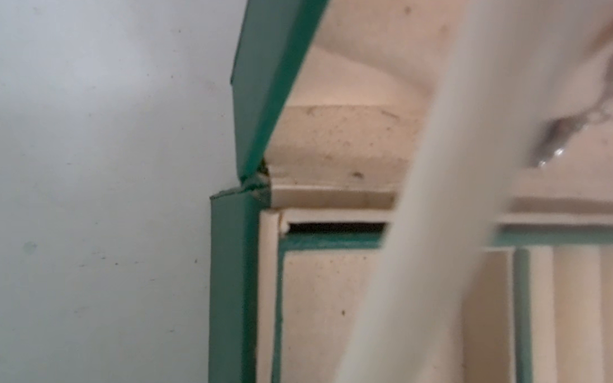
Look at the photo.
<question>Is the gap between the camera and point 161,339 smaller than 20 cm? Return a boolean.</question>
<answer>true</answer>
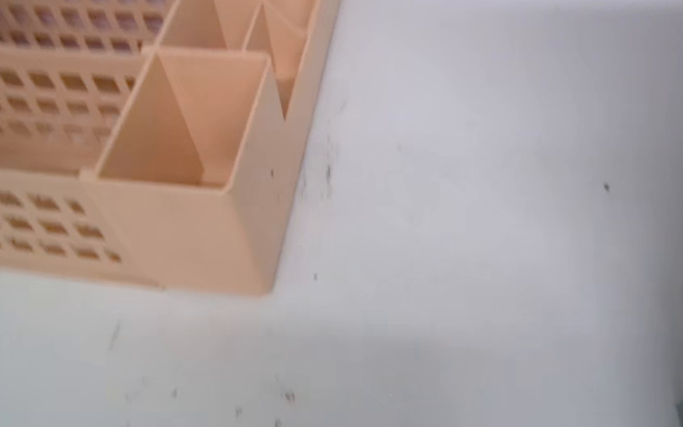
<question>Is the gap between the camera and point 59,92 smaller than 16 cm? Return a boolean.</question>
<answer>false</answer>
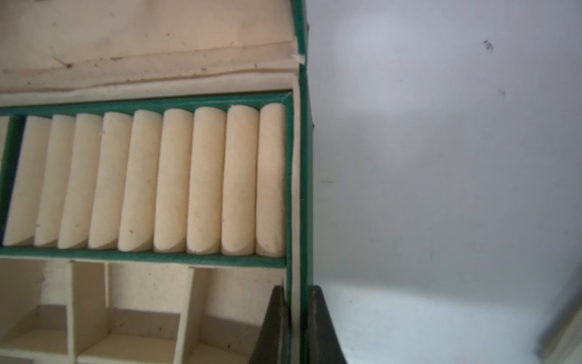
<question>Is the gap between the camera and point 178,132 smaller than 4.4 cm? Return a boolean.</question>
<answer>false</answer>
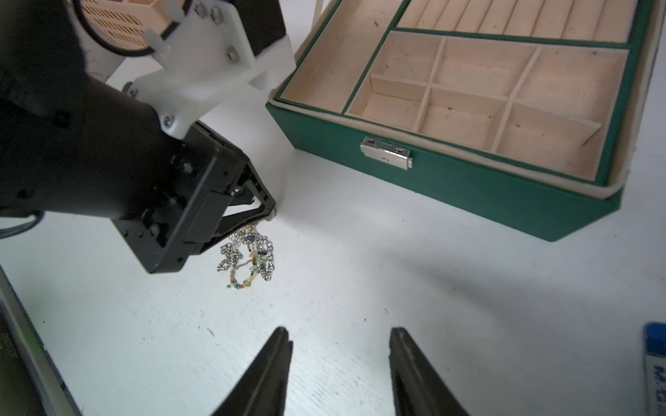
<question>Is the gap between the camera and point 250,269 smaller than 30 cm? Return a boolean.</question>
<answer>true</answer>
